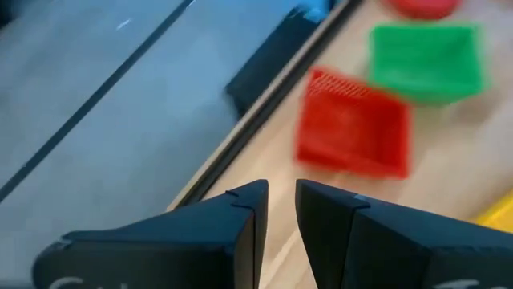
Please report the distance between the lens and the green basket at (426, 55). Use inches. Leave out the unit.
18
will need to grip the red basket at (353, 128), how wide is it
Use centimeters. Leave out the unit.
16
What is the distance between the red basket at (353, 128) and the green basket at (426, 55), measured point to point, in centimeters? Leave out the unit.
19
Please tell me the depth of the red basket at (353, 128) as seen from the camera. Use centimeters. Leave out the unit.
43
